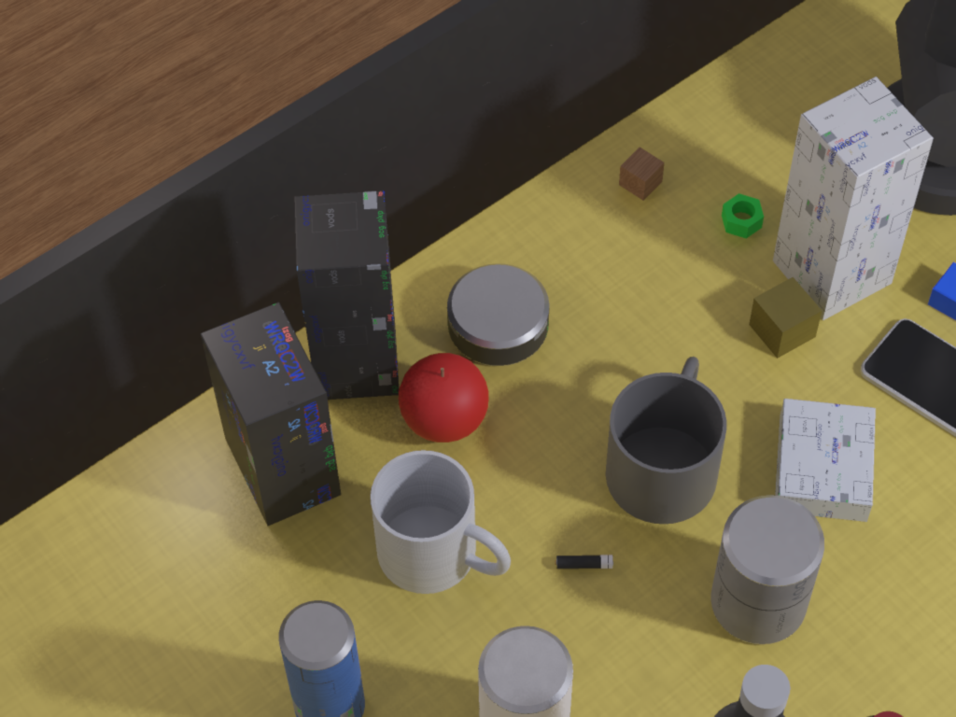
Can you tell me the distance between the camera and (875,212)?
159.4 centimetres

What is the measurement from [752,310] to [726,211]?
0.107 meters

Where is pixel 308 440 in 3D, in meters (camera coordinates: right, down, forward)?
(-0.128, 0.062, 1.523)

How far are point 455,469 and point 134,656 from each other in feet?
0.933

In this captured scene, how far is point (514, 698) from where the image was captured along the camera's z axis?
4.558ft

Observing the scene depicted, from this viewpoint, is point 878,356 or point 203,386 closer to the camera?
point 878,356

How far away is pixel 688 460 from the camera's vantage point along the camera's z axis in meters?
1.623

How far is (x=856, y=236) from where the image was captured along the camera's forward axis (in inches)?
63.34

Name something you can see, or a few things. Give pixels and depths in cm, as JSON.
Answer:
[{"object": "can", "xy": [766, 569], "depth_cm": 145.3}, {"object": "box", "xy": [826, 457], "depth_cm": 159.4}]

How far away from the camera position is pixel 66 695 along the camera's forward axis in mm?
1526

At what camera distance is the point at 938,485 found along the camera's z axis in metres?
1.613

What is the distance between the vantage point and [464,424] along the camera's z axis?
1599 millimetres

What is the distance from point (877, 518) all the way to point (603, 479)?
0.717 ft

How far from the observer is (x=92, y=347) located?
5.520 feet

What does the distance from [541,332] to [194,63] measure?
1143 mm

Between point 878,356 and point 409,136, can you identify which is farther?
point 409,136

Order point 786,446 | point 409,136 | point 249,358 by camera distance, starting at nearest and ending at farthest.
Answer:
point 249,358 < point 786,446 < point 409,136

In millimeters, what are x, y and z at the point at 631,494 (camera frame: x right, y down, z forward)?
(120, 106, 1574)
